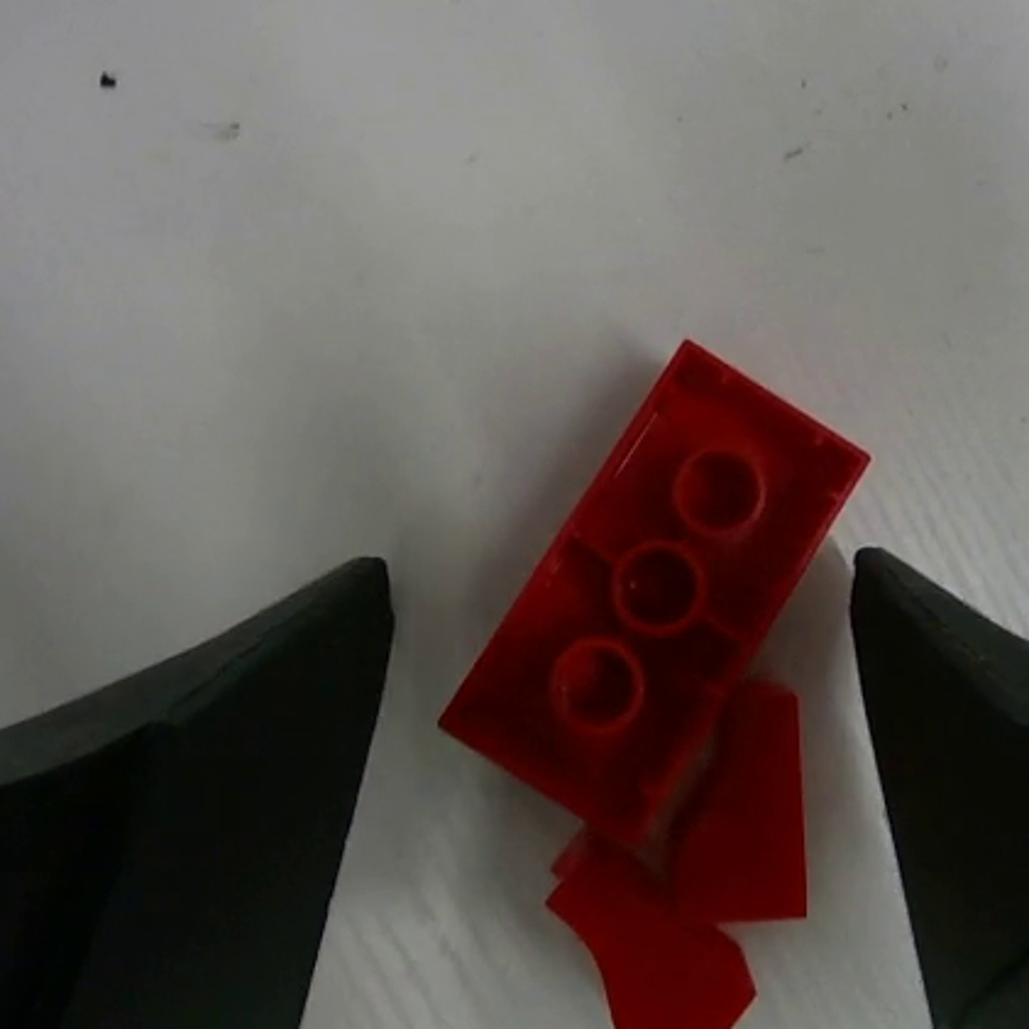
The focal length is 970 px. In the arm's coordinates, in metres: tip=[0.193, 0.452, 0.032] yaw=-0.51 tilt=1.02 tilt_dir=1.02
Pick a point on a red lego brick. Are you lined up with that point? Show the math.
Red lego brick: pixel (597, 688)
Where the gripper would land, going straight down: (621, 574)
Gap right in the picture ≈ -0.004 m
Gap up in the picture ≈ -0.015 m
Picture right, in the arm's axes = (cos(yaw), sin(yaw)) = (cos(-0.51), sin(-0.51)) = (0.873, -0.488)
Picture up, in the arm's axes = (-sin(yaw), cos(yaw)) = (0.488, 0.873)
Move = gap right × picture right + gap up × picture up = -0.004 × (0.873, -0.488) + (-0.015) × (0.488, 0.873) = (-0.011, -0.011) m
Goal = tip + move = (0.193, 0.452) + (-0.011, -0.011) = (0.182, 0.441) m
Distance to move = √((-0.011)² + (-0.011)²) = 0.016 m
Lined up (within 0.02 m)? 0.016 < 0.02, so yes
